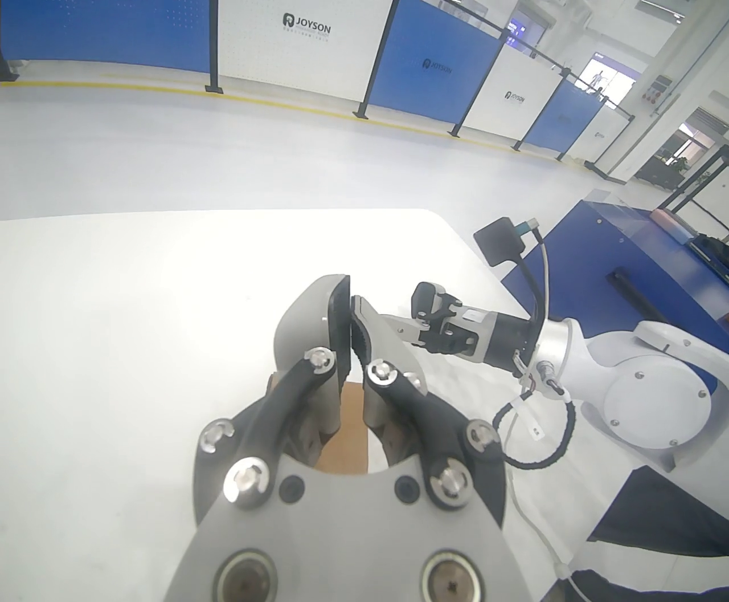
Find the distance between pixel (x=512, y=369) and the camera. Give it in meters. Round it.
around 0.27 m
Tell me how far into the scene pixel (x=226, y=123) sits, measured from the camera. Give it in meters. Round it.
around 2.07 m
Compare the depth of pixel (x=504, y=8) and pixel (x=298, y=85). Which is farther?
pixel (x=504, y=8)
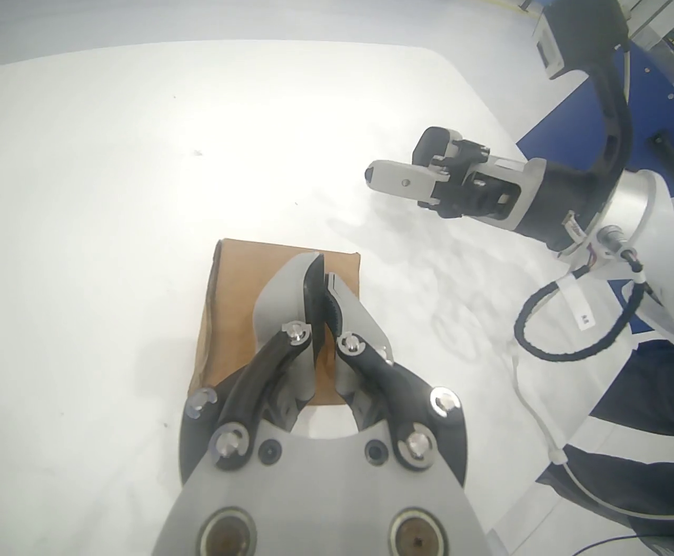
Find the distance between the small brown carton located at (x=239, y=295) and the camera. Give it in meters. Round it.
around 0.18 m
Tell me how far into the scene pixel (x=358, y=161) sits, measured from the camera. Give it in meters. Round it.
around 0.29 m
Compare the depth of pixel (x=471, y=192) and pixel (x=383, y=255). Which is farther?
pixel (x=383, y=255)
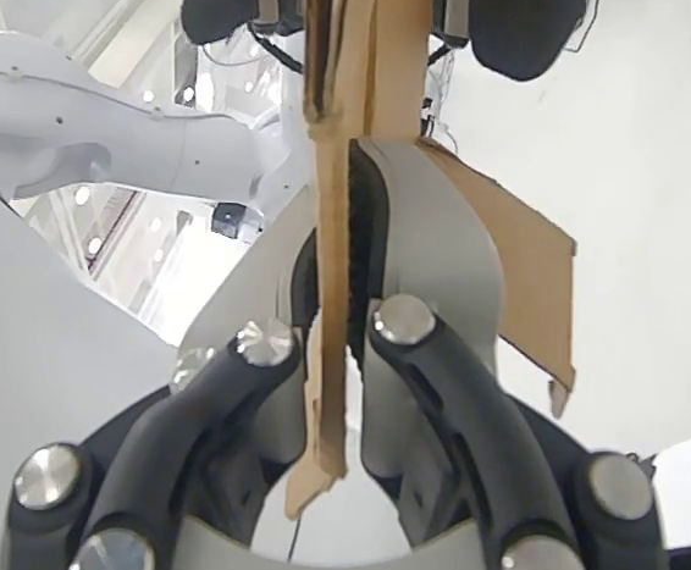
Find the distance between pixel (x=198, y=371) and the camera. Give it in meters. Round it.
around 0.09 m
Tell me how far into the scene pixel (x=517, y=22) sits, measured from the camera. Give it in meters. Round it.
around 0.20 m
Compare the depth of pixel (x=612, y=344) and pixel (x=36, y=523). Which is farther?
pixel (x=612, y=344)
